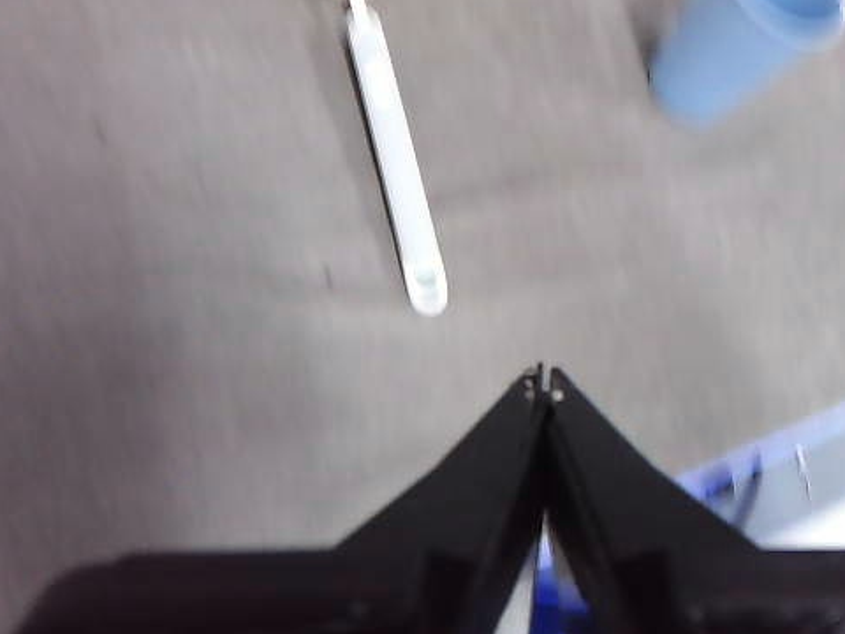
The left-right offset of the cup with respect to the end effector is 0.117 m to the right.
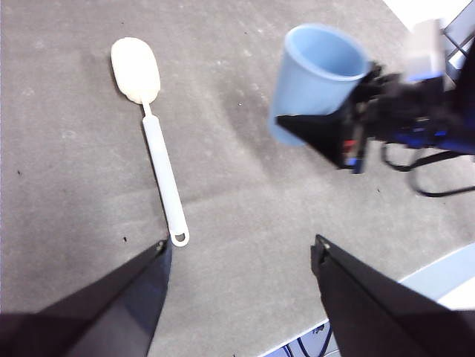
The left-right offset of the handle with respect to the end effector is 0.091 m to the left.
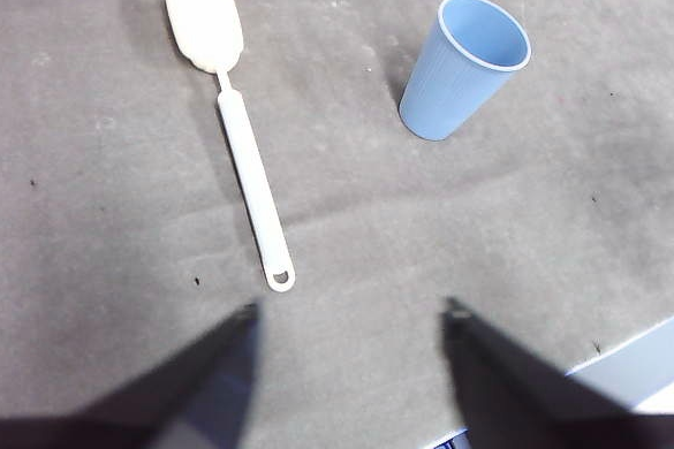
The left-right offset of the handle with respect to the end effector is 0.065 m to the left.
